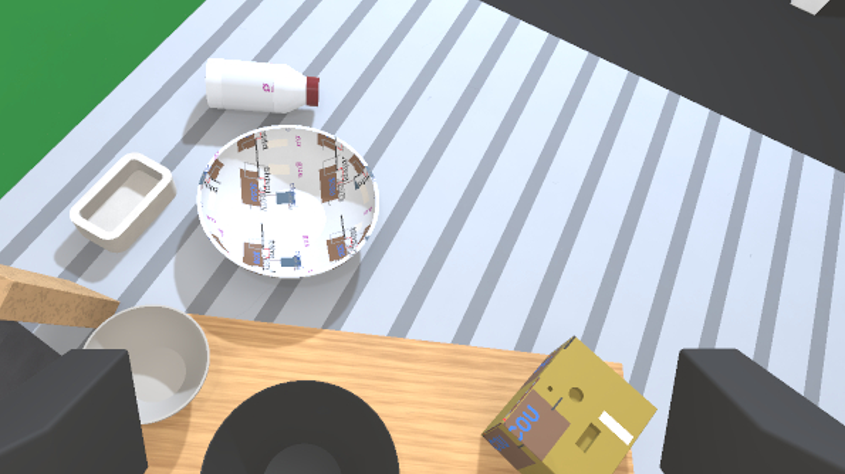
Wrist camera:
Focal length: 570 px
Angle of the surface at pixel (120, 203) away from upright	90 degrees
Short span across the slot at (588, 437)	1.0 centimeters
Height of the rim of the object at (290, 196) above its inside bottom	3.9 centimeters
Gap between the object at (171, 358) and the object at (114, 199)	7.7 centimeters
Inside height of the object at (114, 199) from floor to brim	1.8 centimeters
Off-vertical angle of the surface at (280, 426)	36 degrees
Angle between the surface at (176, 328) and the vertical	34 degrees
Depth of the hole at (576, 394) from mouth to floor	0.6 centimeters
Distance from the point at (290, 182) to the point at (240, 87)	10.6 centimeters
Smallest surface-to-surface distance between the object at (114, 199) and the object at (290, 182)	3.3 centimeters
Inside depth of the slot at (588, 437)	0.7 centimeters
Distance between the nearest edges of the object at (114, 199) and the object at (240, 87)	8.6 centimeters
